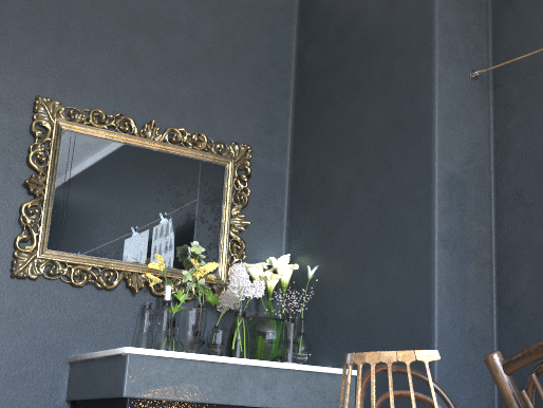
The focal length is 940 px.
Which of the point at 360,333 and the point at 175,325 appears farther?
the point at 175,325

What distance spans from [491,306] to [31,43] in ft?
7.24

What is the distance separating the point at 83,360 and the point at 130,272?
46cm

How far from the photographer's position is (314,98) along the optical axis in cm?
449

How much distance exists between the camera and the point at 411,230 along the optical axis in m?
3.66

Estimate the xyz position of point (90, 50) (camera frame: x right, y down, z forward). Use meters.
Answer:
(-0.80, -0.68, 4.16)

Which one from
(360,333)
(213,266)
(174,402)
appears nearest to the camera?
(174,402)

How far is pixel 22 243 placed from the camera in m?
3.85

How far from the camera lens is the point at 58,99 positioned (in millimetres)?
4038

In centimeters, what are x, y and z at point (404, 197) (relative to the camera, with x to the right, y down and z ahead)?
(53, -3, 374)

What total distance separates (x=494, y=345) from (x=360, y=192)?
868 millimetres

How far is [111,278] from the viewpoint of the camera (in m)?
3.97

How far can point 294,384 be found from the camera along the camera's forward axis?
12.0ft

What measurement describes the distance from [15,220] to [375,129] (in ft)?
5.06

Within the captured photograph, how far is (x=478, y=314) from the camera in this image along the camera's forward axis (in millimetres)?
3562

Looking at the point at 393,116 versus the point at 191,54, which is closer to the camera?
the point at 393,116

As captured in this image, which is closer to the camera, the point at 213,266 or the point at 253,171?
the point at 213,266

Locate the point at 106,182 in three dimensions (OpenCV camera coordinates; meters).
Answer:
(-0.71, -0.09, 4.06)

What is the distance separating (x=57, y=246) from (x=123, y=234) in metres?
0.29

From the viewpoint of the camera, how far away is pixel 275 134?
458cm

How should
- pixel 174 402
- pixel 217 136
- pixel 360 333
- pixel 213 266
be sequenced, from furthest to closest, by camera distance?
pixel 217 136, pixel 213 266, pixel 360 333, pixel 174 402

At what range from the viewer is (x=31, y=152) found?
3897 mm

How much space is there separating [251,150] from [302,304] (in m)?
0.77
